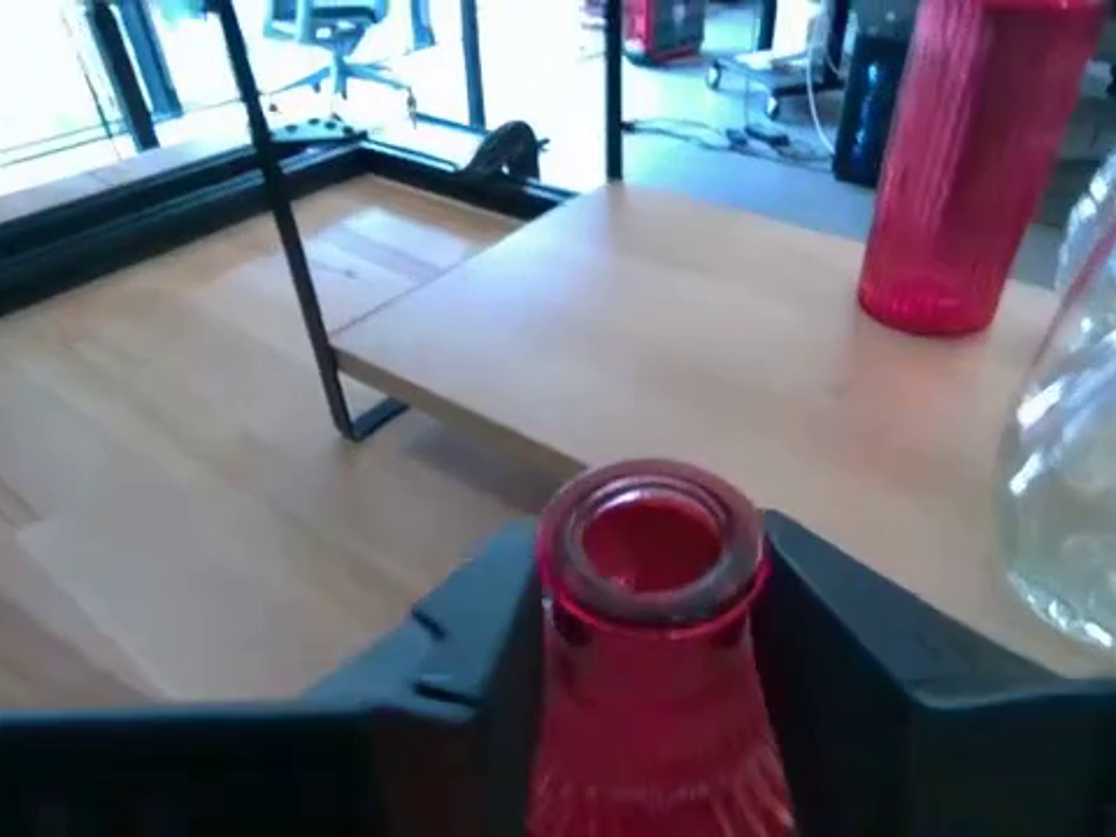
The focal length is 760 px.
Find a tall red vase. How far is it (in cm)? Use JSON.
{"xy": [1003, 49], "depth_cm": 22.6}
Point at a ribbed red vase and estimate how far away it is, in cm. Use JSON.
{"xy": [656, 763], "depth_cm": 9.9}
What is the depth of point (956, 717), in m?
0.055
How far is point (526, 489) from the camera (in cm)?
28.9
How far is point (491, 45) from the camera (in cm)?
387.7
